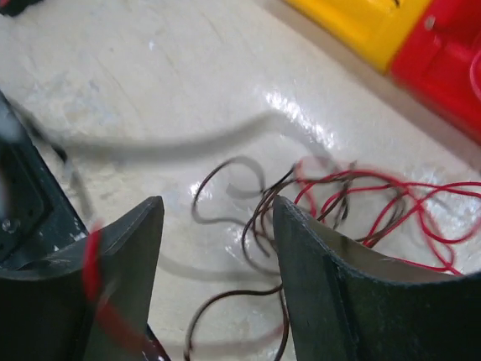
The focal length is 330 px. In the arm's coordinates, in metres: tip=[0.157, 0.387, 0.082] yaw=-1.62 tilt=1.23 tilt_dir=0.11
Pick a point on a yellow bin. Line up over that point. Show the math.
Yellow bin: pixel (368, 0)
Where the gripper would land: (261, 224)
Offset right in the picture ≈ 0.077 m
Offset up in the picture ≈ 0.103 m
Picture right, in the arm's axes = (cos(yaw), sin(yaw)) = (cos(-1.62), sin(-1.62)) = (-0.049, -0.999)
Picture up, in the arm's axes = (-sin(yaw), cos(yaw)) = (0.999, -0.049)
Move = offset right × picture right + offset up × picture up = 0.077 × (-0.049, -0.999) + 0.103 × (0.999, -0.049) = (0.099, -0.082) m
New position = tip + move = (0.157, 0.387) + (0.099, -0.082) = (0.256, 0.305) m
Distance to move = √(0.099² + (-0.082)²) = 0.129 m
Lined up already (within 0.02 m)? 0.129 ≥ 0.02, so no
